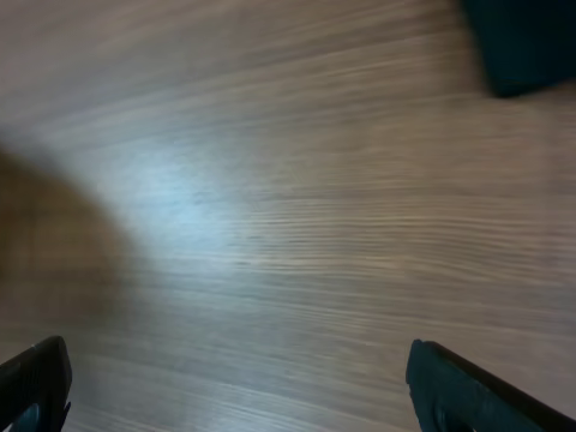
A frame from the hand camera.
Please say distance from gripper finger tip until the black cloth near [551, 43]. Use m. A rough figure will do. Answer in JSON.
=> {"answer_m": 0.22}
